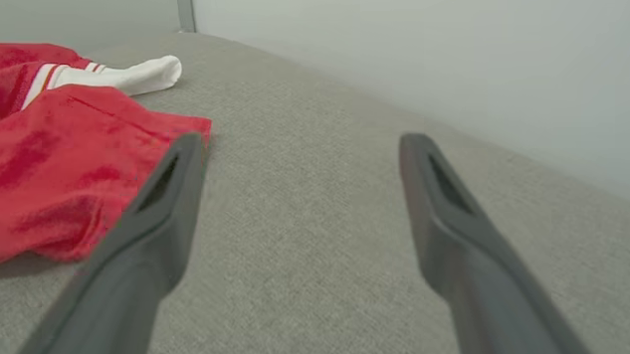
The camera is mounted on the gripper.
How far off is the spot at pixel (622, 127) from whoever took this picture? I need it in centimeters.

~49.4 centimeters

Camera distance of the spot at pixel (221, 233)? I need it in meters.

~0.314 meters

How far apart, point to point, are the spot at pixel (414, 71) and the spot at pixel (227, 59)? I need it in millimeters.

~241 millimeters

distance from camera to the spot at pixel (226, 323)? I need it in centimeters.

~26.6 centimeters

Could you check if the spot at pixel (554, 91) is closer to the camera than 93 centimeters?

yep

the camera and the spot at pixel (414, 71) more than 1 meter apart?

nope

